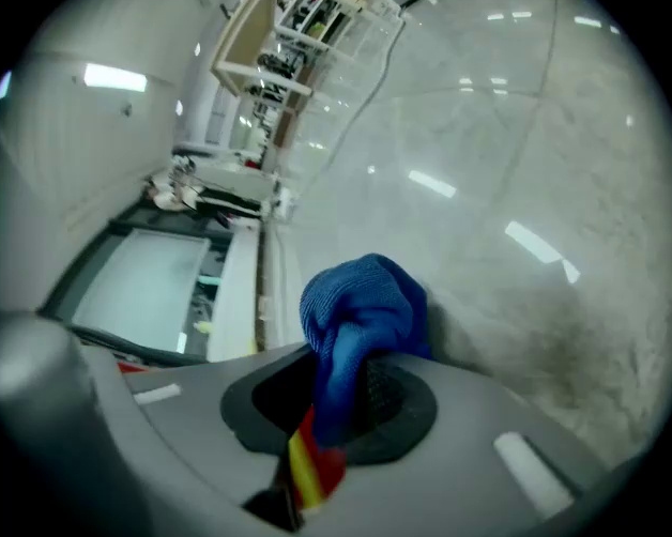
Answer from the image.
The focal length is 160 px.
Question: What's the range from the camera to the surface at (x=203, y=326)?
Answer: 999 millimeters

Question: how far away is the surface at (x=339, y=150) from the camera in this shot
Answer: 282 millimeters

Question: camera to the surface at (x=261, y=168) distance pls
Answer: 2909 millimeters

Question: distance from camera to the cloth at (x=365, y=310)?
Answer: 88 millimeters

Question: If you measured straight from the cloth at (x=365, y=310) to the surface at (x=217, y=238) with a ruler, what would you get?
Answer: 2457 millimeters

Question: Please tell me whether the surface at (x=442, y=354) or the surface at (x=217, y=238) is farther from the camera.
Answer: The surface at (x=217, y=238)

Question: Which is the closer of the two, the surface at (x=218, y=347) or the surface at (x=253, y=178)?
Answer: The surface at (x=218, y=347)

